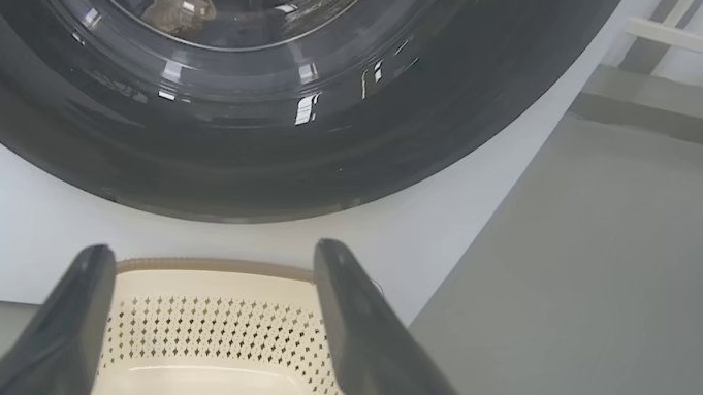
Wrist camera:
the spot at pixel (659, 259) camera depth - 97.4cm.
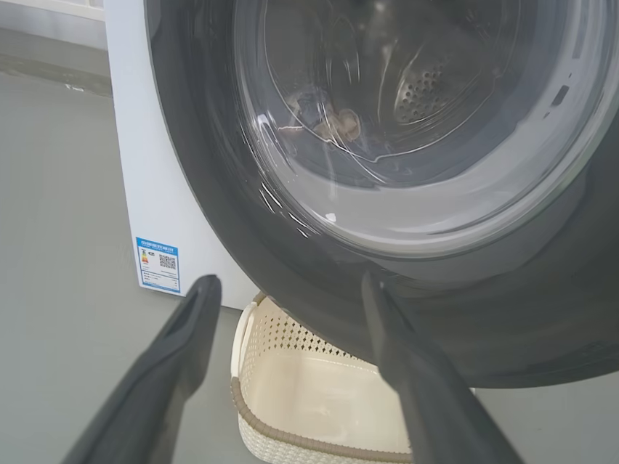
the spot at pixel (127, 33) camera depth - 34.2cm.
